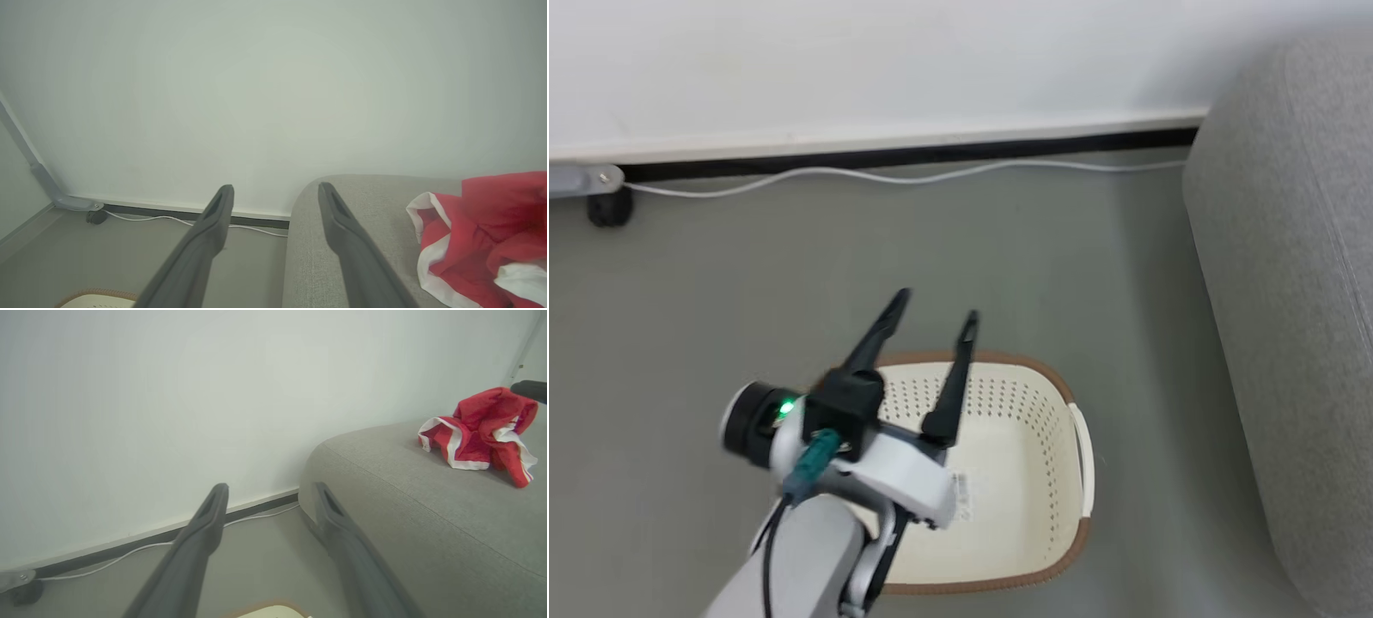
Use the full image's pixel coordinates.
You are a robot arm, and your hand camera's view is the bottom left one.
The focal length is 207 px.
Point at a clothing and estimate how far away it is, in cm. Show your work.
Location: (479, 438)
Endpoints: (470, 470), (495, 387)
Size in pixels = sqrt((495 - 470)^2 + (470 - 387)^2) = 87 px
True size ≈ 16.5 cm
Depth = focal length * true size / size in pixels = 207 * 16.5 / 87 = 39.3 cm
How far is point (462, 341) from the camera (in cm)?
87.1
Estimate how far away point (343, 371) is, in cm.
68.5
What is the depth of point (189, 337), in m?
0.443
